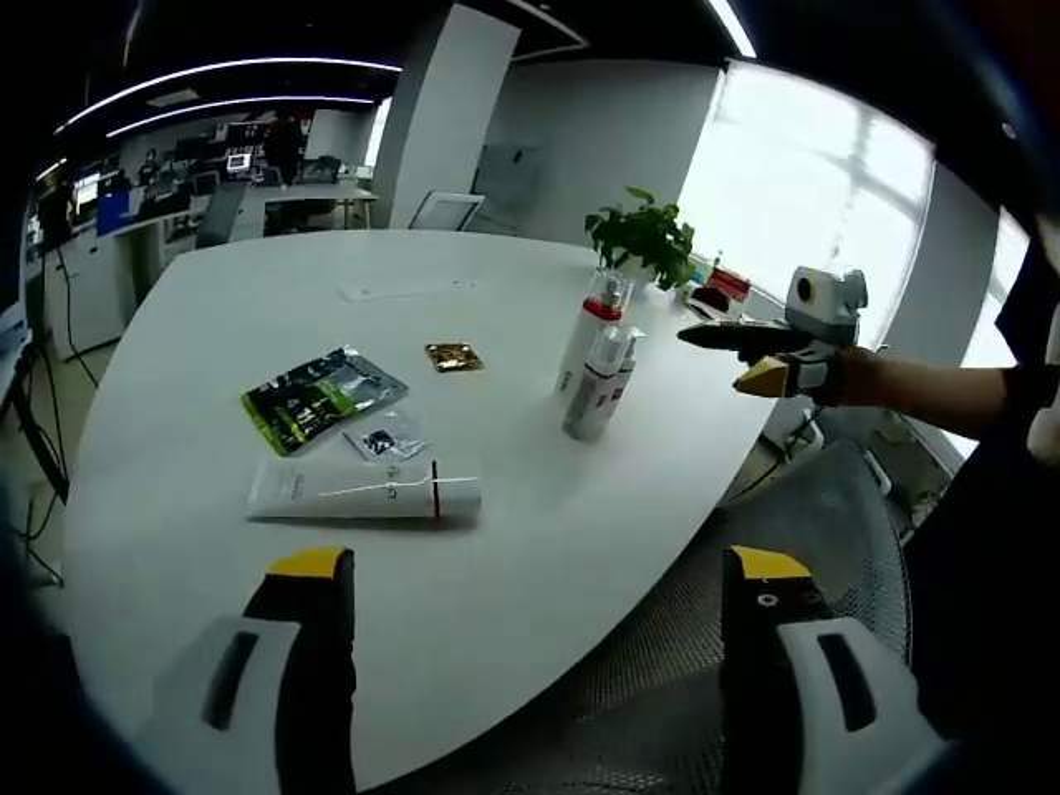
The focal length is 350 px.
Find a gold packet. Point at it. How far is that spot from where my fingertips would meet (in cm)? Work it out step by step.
Where the fingertips would meet: at (531, 532), depth ~ 12.4 cm
Gold packet: at (451, 356), depth ~ 44.8 cm
Forward = object depth - fingertip depth = 44.8 - 12.4 = 32.4 cm
Right of the fingertips ~ -11.1 cm
Down from the fingertips ~ -10.3 cm
Distance = sqrt(forward**2 + right**2 + down**2) = sqrt(32.4**2 + (-11.1)**2 + (-10.3)**2) = 35.8 cm
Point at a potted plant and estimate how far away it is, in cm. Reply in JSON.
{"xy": [643, 236], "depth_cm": 94.9}
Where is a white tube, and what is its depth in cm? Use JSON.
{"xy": [365, 492], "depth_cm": 22.4}
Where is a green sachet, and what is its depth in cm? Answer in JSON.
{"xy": [323, 395], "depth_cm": 31.4}
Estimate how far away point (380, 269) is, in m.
0.670
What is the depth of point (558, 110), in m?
2.585
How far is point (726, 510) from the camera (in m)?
0.335
